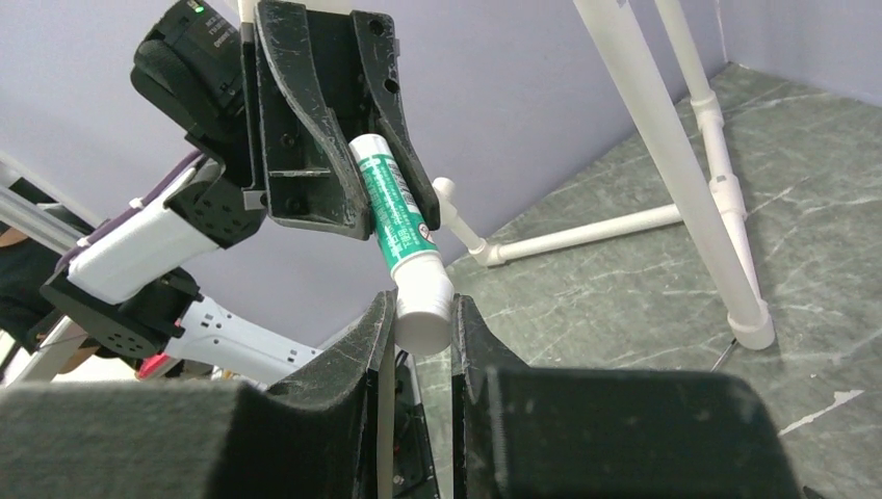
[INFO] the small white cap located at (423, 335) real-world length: 1.4 in
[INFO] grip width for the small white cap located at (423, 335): 0.6 in
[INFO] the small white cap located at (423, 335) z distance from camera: 5.3 in
